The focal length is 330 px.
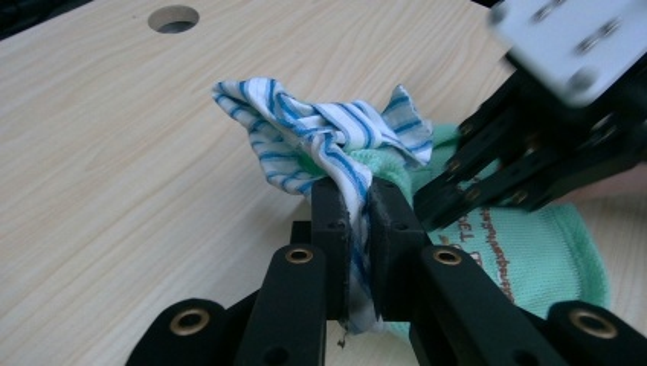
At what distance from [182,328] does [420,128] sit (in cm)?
11.3

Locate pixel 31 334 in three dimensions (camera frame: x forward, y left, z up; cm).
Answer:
(17.7, 15.7, -8.2)

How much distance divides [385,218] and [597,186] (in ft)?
0.533

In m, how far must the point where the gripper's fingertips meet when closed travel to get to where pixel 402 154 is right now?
0.037

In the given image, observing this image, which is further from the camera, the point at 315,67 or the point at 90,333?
the point at 315,67

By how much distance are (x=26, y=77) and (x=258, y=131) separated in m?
0.268

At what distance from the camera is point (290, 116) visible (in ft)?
0.383

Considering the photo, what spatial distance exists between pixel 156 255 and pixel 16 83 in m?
0.209

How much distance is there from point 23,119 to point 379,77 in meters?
0.291

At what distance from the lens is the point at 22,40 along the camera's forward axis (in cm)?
30.0

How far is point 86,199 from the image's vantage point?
0.726ft

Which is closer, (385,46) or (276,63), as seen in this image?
(276,63)

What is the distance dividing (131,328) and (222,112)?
0.544ft

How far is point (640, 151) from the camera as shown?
0.138m

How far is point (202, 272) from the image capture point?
201 mm

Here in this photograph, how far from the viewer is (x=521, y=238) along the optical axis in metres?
0.218

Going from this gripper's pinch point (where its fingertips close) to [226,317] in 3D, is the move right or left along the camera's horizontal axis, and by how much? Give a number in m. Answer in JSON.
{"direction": "left", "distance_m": 0.027}

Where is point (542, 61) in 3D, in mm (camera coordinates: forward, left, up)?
(118, -79, 44)

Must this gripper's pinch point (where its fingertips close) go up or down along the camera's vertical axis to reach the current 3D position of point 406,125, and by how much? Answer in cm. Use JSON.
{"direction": "up", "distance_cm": 3.2}

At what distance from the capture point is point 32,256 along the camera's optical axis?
19.9 centimetres

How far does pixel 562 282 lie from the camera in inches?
8.13

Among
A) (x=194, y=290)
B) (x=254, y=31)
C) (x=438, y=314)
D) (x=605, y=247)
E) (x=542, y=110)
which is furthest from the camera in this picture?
(x=254, y=31)

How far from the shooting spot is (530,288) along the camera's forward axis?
0.663 ft

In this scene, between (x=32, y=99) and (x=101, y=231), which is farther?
(x=32, y=99)

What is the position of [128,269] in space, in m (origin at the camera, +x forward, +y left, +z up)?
(0.199, 0.118, -0.052)

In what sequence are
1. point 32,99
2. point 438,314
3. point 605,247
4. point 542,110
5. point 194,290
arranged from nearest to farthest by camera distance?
point 438,314, point 542,110, point 194,290, point 605,247, point 32,99

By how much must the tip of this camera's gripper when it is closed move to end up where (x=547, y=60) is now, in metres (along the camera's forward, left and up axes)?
(0.004, -0.070, 0.052)
